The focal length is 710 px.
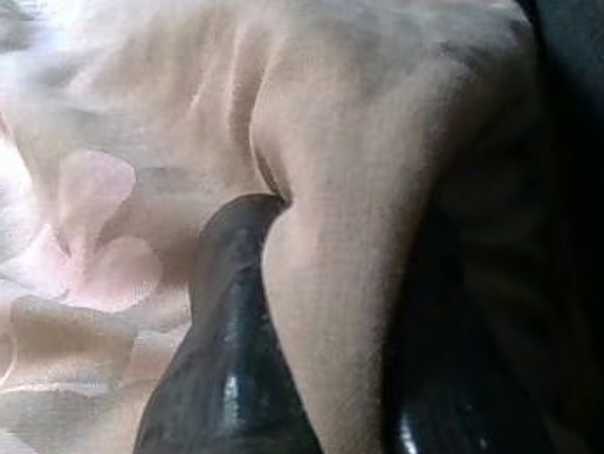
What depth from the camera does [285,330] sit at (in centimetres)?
6.1

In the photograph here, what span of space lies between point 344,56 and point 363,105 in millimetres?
13

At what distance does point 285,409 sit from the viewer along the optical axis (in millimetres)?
55

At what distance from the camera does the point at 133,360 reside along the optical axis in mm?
101

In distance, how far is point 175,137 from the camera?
4.81 inches

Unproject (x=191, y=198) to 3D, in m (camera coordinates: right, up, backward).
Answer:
(-0.018, 0.005, -0.112)

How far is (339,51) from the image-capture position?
8.8 centimetres

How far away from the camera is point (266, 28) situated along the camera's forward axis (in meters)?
0.105

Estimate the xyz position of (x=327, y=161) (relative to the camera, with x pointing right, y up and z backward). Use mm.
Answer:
(3, 7, -72)

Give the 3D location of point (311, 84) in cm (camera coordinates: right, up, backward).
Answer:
(0.1, 1.7, -8.5)

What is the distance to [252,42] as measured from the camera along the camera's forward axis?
0.352 feet

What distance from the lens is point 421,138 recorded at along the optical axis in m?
0.071

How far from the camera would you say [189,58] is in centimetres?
12.6

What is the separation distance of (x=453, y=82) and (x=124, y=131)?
7.0 centimetres

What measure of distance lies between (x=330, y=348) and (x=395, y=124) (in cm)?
2.6
